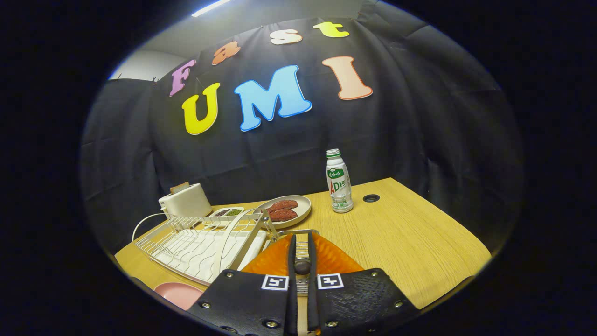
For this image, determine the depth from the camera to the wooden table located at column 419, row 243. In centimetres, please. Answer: 19.0 centimetres
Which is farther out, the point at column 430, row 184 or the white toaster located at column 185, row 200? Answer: the point at column 430, row 184
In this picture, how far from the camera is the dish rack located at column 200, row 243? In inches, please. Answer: 12.8 inches
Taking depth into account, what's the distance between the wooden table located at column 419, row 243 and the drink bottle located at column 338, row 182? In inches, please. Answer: 10.4 inches
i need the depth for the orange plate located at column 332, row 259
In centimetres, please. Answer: 8.9 centimetres
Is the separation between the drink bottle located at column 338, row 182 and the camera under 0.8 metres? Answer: yep
